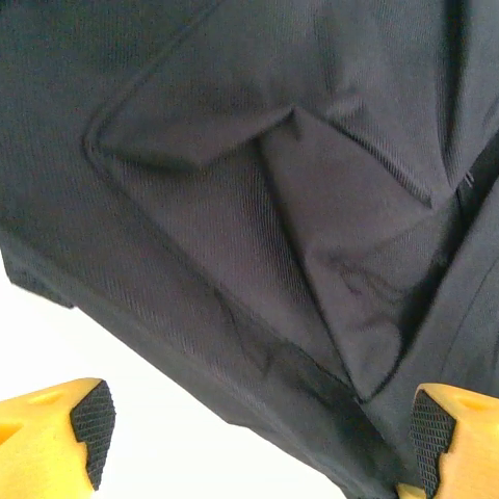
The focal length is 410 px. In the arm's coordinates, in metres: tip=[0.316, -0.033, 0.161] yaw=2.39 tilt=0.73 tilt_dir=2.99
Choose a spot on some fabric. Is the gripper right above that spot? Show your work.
Fabric: pixel (319, 203)
Going straight down, the gripper lands at: (193, 362)
Error right in the image ≈ 0.053 m
Error up in the image ≈ 0.049 m
Image right, in the arm's axes = (cos(yaw), sin(yaw)) = (cos(2.39), sin(2.39)) = (-0.731, 0.683)
Image up, in the arm's axes = (-sin(yaw), cos(yaw)) = (-0.683, -0.731)
Move = error right × image right + error up × image up = 0.053 × (-0.731, 0.683) + 0.049 × (-0.683, -0.731) = (-0.072, 0.000) m
Goal = tip + move = (0.316, -0.033) + (-0.072, 0.000) = (0.244, -0.033) m
Distance to move = √((-0.072)² + 0.000²) = 0.072 m
Lined up (within 0.02 m)? 0.072 ≥ 0.02, so no
